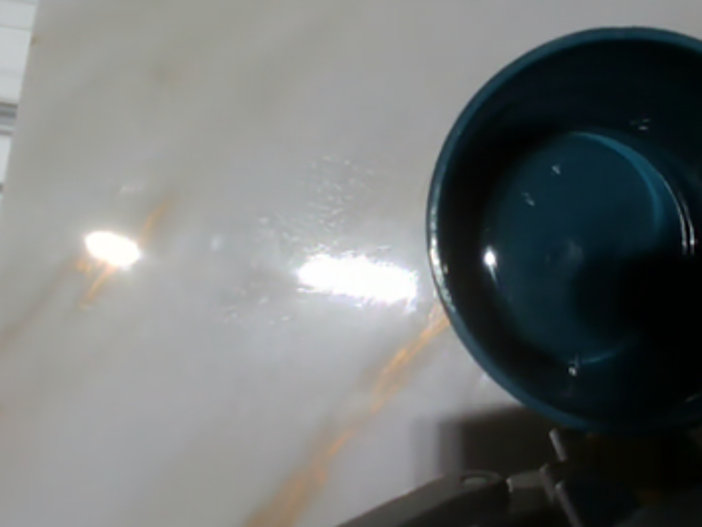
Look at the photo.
Query: distance from camera to the surface at <370, 484> in millimetres? Digits only.
Result: 285
Query: dist the surface at <100, 494> to the surface at <370, 484> in millimetres? Digits only.
Result: 85
Query: Estimate the camera's range to the surface at <72, 203>. In millimetres, please. Digits only.
Result: 301
